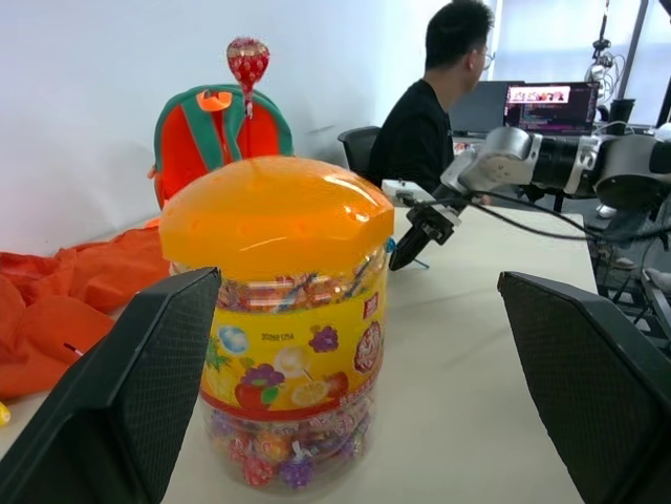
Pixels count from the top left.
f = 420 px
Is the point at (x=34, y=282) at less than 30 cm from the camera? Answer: No.
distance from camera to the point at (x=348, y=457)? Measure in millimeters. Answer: 268 mm.
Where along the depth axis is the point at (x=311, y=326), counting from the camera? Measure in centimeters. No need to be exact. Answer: 20 cm.
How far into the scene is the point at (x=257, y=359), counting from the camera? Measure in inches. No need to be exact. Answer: 8 in.
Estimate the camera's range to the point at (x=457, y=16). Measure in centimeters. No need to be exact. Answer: 112 cm.
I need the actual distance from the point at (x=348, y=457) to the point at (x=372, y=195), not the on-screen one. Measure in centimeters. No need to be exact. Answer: 17 cm.
